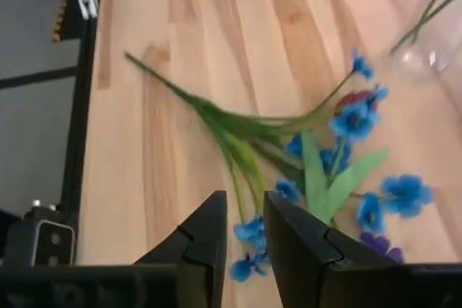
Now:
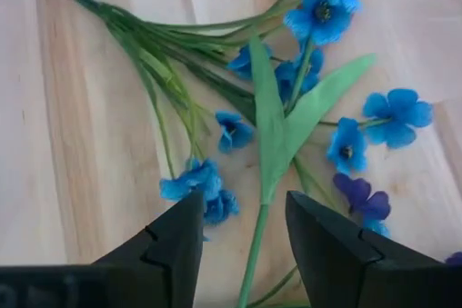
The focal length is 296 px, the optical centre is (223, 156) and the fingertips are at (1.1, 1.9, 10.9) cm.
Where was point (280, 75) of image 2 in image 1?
[323, 158]
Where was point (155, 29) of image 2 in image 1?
[231, 116]
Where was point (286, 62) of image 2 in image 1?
[327, 149]
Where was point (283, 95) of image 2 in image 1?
[326, 172]
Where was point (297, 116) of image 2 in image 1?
[335, 188]
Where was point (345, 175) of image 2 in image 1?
[369, 234]
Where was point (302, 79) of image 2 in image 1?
[338, 162]
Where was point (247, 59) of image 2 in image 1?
[299, 145]
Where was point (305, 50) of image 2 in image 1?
[340, 143]
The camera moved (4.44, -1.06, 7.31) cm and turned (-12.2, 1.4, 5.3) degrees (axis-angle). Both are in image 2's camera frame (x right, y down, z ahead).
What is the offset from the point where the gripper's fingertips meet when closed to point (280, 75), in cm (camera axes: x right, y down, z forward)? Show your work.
Same point in image 1: (323, 158)
Lens distortion: small
Without the rotation = (323, 158) rotated by (12.2, -1.4, -5.3) degrees = (314, 85)
Disparity in x = 314 − 280 = 34 px
Pixels from centre = 314 − 223 = 91 px
Depth = (focal length × move right − pixels from centre × move ahead) / disparity = (296 × 4.44 − 91 × 7.31) / 34 = (1314.24 − 665.21) / 34 = 649.03 / 34 = 19.1 cm
Right of the camera = (x − centre x) × depth / focal length = (280 − 223) × 19.1 / 296 = 3.7 cm
Down from the camera = (y − centre y) × depth / focal length = (75 − 156) × 19.1 / 296 = -5.2 cm
Offset = (right, down, depth) − fingertips = (3.7, -5.2, 19.1) − (1.1, 1.9, 10.9) = (2.6, -7.1, 8.2) cm
Between the fingers? no
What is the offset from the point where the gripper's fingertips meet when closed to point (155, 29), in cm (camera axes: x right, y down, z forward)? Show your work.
Same point in image 1: (231, 116)
Lens distortion: small
Without the rotation = (231, 116) rotated by (12.2, -1.4, -5.3) degrees = (217, 49)
Disparity in x = 217 − 155 = 62 px
Pixels from centre = 217 − 223 = -6 px
Depth = (focal length × move right − pixels from centre × move ahead) / disparity = (296 × 4.44 − (-6) × 7.31) / 62 = (1314.24 − (-43.86)) / 62 = 1358.1 / 62 = 21.9 cm
Right of the camera = (x − centre x) × depth / focal length = (155 − 223) × 21.9 / 296 = -5.0 cm
Down from the camera = (y − centre y) × depth / focal length = (29 − 156) × 21.9 / 296 = -9.4 cm
Offset = (right, down, depth) − fingertips = (-5.0, -9.4, 21.9) − (1.1, 1.9, 10.9) = (-6.1, -11.3, 11.0) cm
Between the fingers? no
